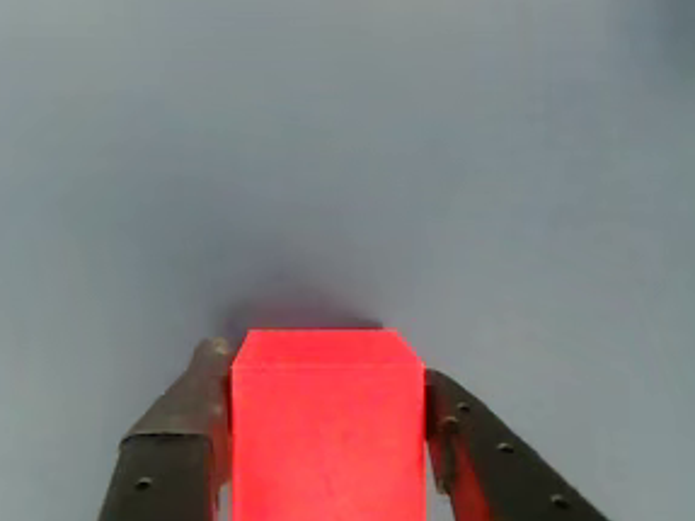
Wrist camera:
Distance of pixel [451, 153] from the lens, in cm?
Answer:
19.0 cm
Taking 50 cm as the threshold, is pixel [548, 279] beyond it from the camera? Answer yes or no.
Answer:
no
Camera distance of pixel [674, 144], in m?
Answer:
0.198 m
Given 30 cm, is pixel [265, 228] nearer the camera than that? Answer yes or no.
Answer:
yes
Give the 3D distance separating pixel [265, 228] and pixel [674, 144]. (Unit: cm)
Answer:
9.7 cm
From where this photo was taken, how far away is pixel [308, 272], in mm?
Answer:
186 mm
